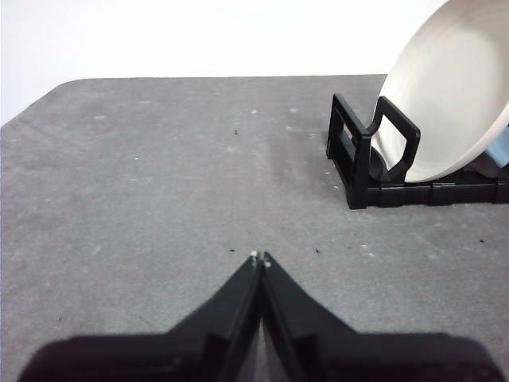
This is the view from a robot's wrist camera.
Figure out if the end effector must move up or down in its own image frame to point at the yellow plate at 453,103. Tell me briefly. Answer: The gripper should go up.
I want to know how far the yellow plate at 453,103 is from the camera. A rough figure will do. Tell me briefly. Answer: About 14 inches from the camera.
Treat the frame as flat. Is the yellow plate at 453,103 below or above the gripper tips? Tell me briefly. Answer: In the frame, the yellow plate at 453,103 is above the gripper tips.
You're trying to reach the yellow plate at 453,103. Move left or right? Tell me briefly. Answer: Right, I think.
